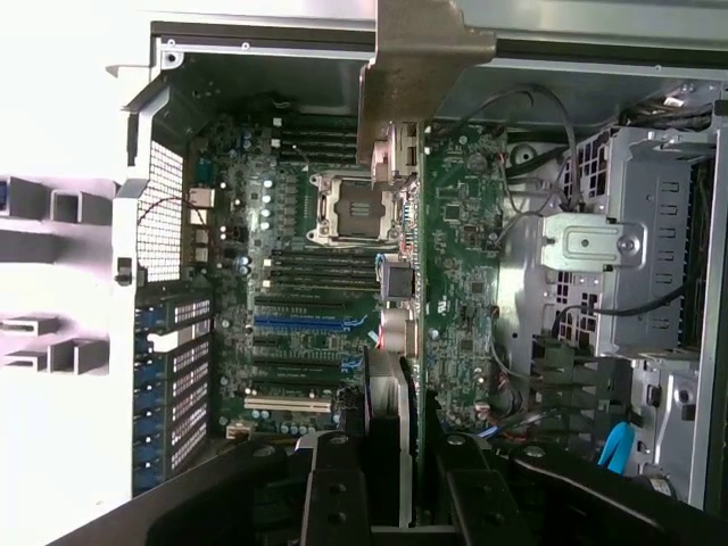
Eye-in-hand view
[request] How far back from the lens is the motherboard seen at (284, 262)?
[reply] 44.8 cm
[request] The gpu seen at (455, 284) is how far from the camera?
[reply] 45.2 cm
[request] Judging from the image, how far is the gpu seen at (455, 284) from the motherboard seen at (284, 262)?
[reply] 17.3 cm
